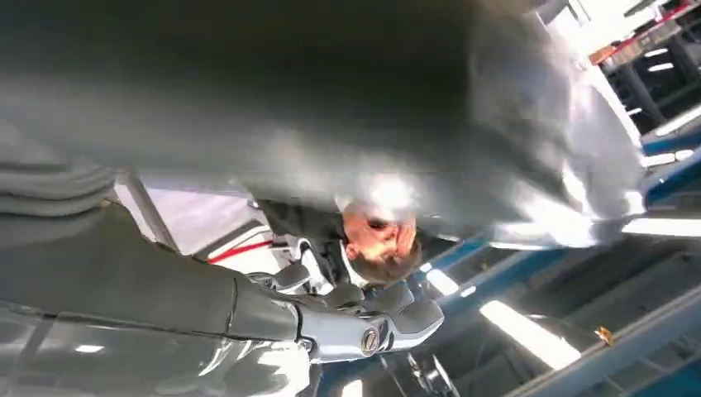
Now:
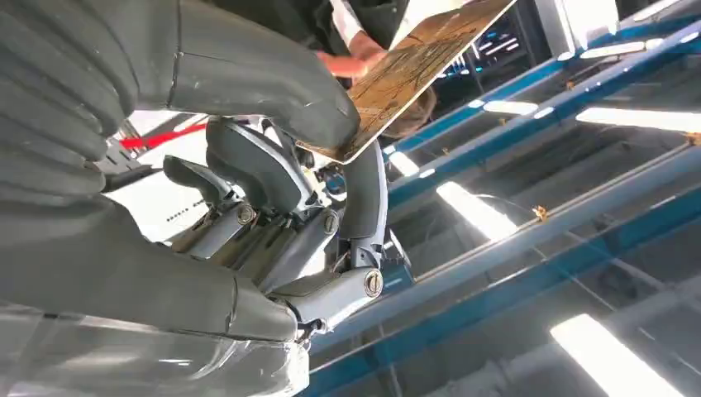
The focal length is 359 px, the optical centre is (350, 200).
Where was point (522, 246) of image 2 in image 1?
[591, 376]
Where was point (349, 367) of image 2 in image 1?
out of view
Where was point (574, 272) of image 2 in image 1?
out of view
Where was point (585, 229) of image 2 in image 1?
[666, 356]
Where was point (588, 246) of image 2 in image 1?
[676, 378]
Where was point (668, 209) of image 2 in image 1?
out of view
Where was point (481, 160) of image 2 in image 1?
[525, 276]
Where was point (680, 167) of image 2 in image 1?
out of view
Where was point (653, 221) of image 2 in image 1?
out of view
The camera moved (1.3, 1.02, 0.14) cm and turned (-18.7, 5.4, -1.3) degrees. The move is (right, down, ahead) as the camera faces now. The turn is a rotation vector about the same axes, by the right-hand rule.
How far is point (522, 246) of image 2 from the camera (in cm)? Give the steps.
In image 1: (591, 376)
Lens distortion: small
Without the rotation = (591, 376) rotated by (18.7, -5.4, 1.3) degrees = (523, 246)
Disparity in x = 523 - 522 = 1 px, too small to triangulate
Depth ≈ 235.7 cm
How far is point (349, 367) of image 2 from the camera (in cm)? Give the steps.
In image 1: out of view, so can't triangulate
Depth ≈ 228.6 cm
